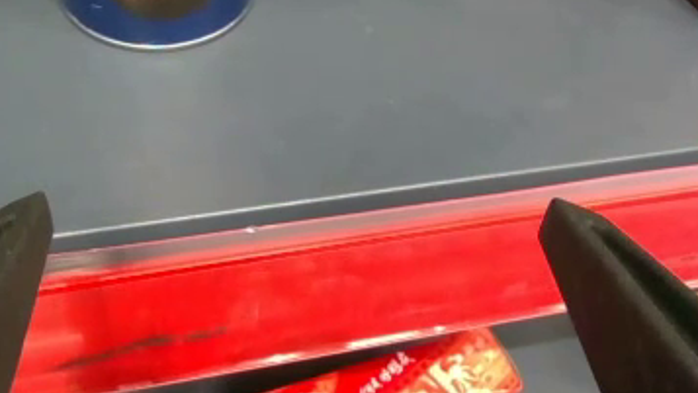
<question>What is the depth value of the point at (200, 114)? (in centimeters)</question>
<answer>about 19.0 centimetres</answer>
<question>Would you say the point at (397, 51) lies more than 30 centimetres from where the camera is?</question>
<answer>no</answer>
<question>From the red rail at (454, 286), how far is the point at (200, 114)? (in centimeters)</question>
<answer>about 9.2 centimetres</answer>
